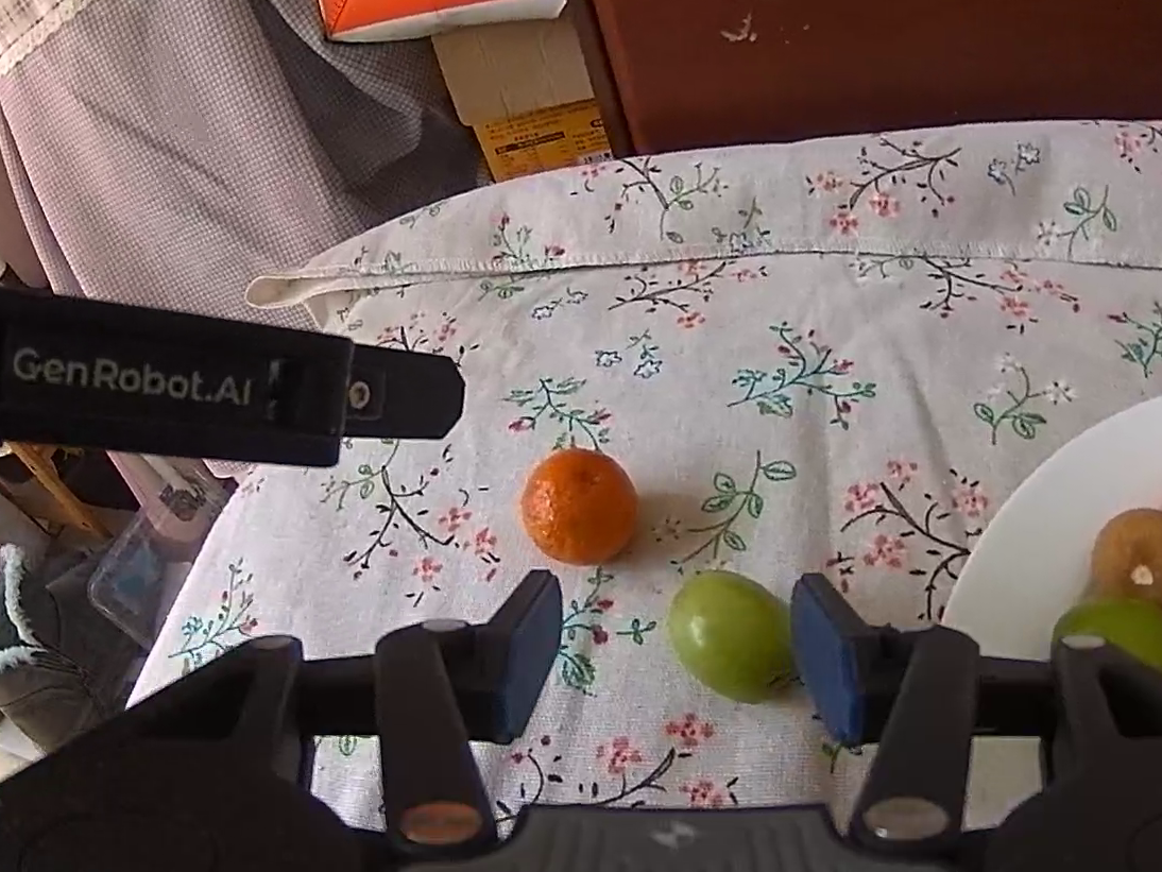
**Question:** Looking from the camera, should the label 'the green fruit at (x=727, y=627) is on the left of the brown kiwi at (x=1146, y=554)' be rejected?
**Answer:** No

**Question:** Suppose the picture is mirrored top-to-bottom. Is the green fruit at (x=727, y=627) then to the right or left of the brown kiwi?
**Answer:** Left

